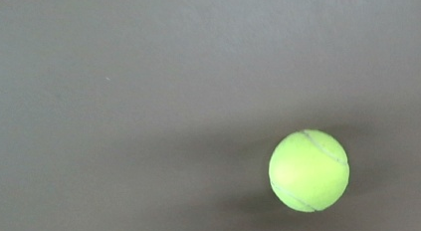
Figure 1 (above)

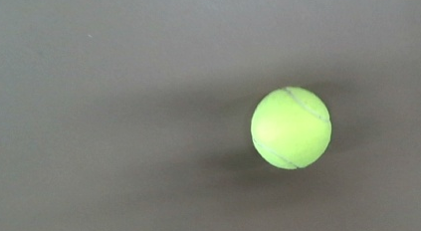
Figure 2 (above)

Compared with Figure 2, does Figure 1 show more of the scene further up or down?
up
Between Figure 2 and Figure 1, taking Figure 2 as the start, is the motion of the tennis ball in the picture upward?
no
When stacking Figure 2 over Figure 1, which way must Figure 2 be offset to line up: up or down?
down
